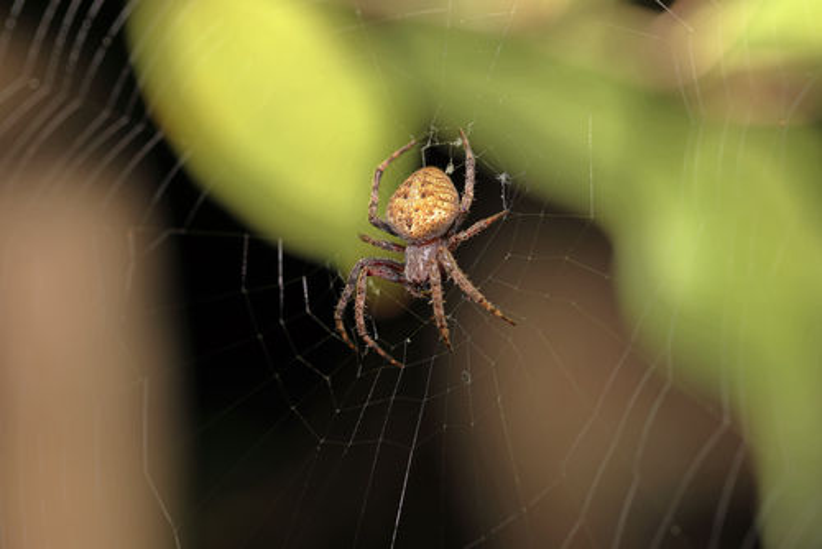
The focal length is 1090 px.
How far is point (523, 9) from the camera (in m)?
0.059
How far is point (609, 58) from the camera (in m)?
0.059
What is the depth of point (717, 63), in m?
0.058
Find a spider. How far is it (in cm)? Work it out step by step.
Position in the image: (423, 245)
Endpoints: (374, 349), (464, 132)
Span in the image = sqrt((464 - 374)^2 + (349 - 132)^2) = 235 px
Physical span ≈ 1.8 cm
Distance = focal length * physical span / span in the image = 1090 * 1.8 / 235 = 8.3 cm
